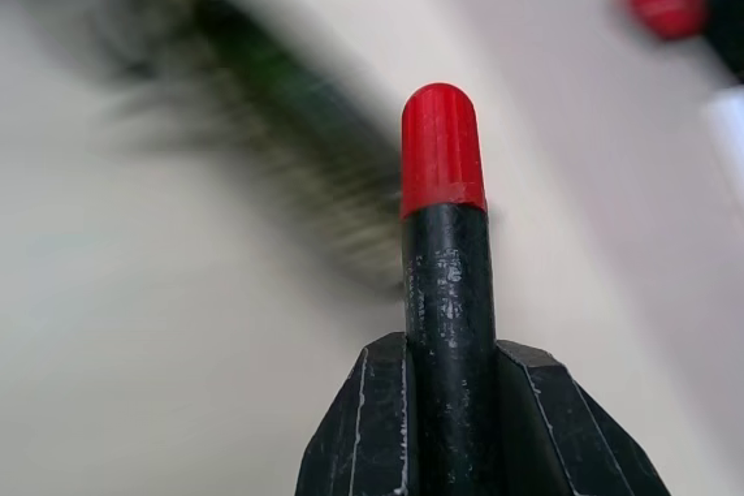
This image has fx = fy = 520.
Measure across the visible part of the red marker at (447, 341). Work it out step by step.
True span ≈ 1.5 cm
Edge pixels: (409, 345), (494, 338)
Span in the image = √((494 − 409)² + (345 − 338)²) = 85 px
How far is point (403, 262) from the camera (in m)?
0.100
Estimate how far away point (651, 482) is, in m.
0.061
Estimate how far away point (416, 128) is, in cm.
10.6
